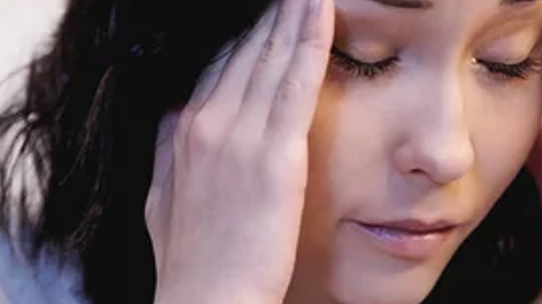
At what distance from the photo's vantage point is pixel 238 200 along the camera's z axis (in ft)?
3.75

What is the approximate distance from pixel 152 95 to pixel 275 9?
131 mm

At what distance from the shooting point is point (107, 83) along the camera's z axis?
1.22 meters

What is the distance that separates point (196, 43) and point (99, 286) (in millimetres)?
235

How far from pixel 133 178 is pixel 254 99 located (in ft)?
0.52

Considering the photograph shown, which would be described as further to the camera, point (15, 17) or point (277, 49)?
point (15, 17)

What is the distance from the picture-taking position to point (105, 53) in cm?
122

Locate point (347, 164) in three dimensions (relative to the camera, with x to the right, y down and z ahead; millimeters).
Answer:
(53, 8, 1153)

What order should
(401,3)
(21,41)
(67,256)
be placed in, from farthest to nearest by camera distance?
(21,41), (67,256), (401,3)

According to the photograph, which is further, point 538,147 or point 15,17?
point 15,17

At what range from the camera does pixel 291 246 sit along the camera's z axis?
114 cm

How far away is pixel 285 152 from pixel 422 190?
10 centimetres

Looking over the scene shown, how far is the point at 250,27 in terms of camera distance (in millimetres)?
1153

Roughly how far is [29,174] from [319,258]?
309 millimetres

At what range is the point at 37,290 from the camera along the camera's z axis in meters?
1.32

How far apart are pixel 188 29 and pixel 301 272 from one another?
0.22 meters

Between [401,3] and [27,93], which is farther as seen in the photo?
[27,93]

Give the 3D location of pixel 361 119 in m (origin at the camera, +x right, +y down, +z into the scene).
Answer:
(0.06, -0.02, 1.14)

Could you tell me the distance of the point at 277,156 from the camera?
3.70 ft

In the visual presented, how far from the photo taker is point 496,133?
118 cm

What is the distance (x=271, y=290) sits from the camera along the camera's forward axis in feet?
3.75

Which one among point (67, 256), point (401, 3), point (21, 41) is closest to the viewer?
point (401, 3)

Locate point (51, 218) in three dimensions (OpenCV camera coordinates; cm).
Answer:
(-18, 5, 132)
